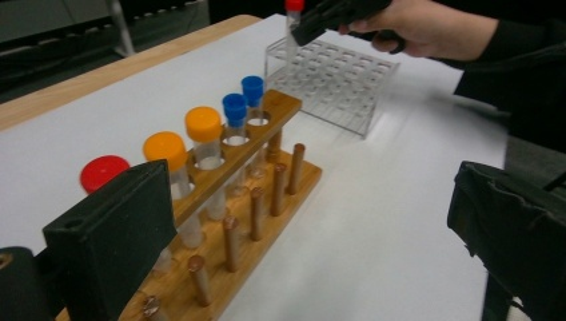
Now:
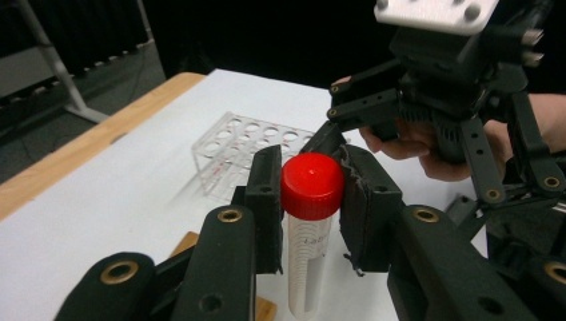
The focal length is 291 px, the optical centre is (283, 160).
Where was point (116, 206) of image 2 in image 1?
[190, 94]
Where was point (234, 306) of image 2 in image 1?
on the gripper
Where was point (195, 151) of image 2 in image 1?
[267, 53]
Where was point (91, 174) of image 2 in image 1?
[168, 71]
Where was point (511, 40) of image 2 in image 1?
out of view
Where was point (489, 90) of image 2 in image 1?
out of view
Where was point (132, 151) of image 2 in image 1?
[202, 61]
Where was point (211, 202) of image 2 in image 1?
hidden
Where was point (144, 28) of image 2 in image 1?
out of view
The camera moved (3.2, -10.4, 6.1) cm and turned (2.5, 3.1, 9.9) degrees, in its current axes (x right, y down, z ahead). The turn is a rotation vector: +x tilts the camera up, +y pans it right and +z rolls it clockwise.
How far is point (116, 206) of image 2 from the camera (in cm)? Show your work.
In image 1: (190, 94)
Lens distortion: small
With the camera's turn undone = (190, 94) rotated by (-2.5, -3.1, -9.9) degrees = (164, 124)
Parallax in y = 124 - 206 = -82 px
Pixels from centre = 124 - 160 = -36 px
Depth = (focal length * move down - pixels from centre * move ahead) / parallax = (291 * (-10.4) - (-36) * 6.1) / (-82) = (-3026.4 - (-219.6)) / (-82) = -2806.8 / (-82) = 34.2 cm
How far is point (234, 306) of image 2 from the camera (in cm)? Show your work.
In image 1: it moves with the camera, so can't triangulate
Depth: about 4.6 cm
